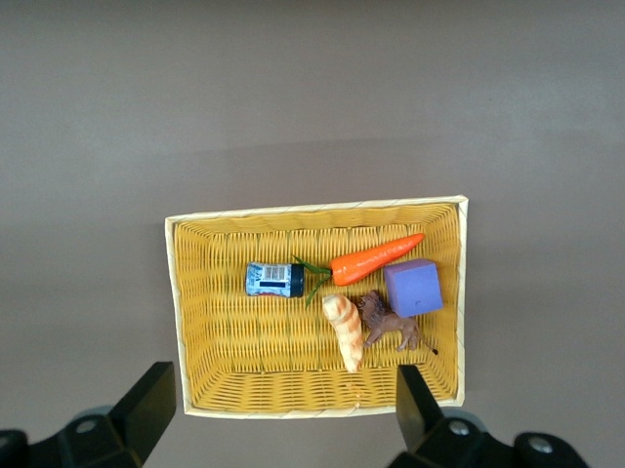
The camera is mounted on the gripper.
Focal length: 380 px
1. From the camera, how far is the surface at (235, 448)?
567 millimetres.
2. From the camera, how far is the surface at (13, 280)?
548 millimetres.
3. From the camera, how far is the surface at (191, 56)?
511 millimetres.
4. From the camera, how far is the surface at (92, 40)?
507 millimetres.
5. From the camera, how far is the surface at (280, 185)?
533 millimetres.
